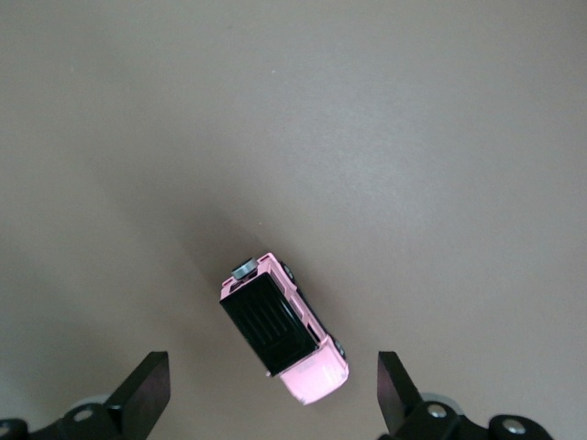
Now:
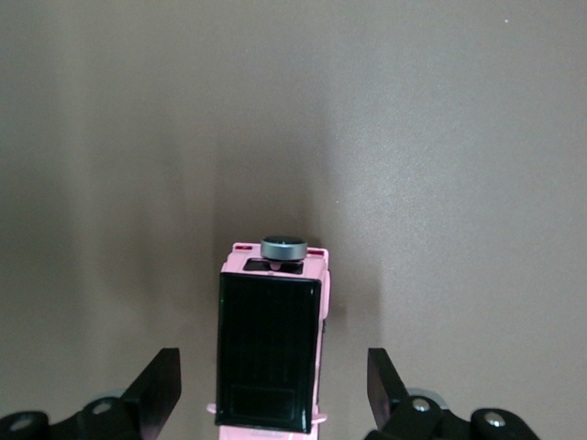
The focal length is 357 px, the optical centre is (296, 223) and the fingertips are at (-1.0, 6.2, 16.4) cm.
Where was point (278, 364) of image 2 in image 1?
[277, 324]
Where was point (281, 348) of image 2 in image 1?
[273, 316]
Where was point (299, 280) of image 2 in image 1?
[257, 277]
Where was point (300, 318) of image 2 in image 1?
[271, 295]
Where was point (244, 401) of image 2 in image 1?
[276, 354]
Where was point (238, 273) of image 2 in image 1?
[228, 296]
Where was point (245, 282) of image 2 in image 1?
[233, 297]
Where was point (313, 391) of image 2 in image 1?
[310, 325]
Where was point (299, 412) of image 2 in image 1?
[306, 339]
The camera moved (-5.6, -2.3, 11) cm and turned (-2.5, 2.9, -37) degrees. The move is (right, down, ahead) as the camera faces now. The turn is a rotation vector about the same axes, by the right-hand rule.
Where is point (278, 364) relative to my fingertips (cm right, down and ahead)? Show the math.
Same point in image 1: (277, 324)
Lens distortion: small
Corrected for the turn = (277, 324) rotated by (2.5, -2.9, 37) degrees = (208, 272)
Disparity in y = 272 - 364 = -92 px
Pixels from centre = 272 - 223 = 49 px
Depth = (focal length * move down - pixels from centre * move ahead) / disparity = (357 * (-2.3) - 49 * 11) / (-92) = (-821.1 - 539) / (-92) = -1360.1 / (-92) = 14.8 cm
Right of the camera = (x - centre x) * depth / focal length = (278 - 296) * 14.8 / 357 = -0.7 cm
Down from the camera = (y - centre y) * depth / focal length = (364 - 223) * 14.8 / 357 = 5.8 cm
From the fingertips = (right, down, depth) - fingertips = (-0.7, 5.8, 14.8) - (-1.0, 6.2, 16.4) = (0.3, -0.4, -1.6) cm
Is that point where the fingertips would close? yes
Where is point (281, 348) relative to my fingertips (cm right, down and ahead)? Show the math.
Same point in image 1: (273, 316)
Lens distortion: small
Corrected for the turn = (273, 316) rotated by (2.5, -2.9, 37) degrees = (210, 263)
Disparity in y = 263 - 348 = -85 px
Pixels from centre = 263 - 223 = 40 px
Depth = (focal length * move down - pixels from centre * move ahead) / disparity = (357 * (-2.3) - 40 * 11) / (-85) = (-821.1 - 440) / (-85) = -1261.1 / (-85) = 14.8 cm
Right of the camera = (x - centre x) * depth / focal length = (281 - 296) * 14.8 / 357 = -0.6 cm
Down from the camera = (y - centre y) * depth / focal length = (348 - 223) * 14.8 / 357 = 5.2 cm
From the fingertips = (right, down, depth) - fingertips = (-0.6, 5.2, 14.8) - (-1.0, 6.2, 16.4) = (0.4, -1.0, -1.6) cm
Is that point where the fingertips would close? maybe
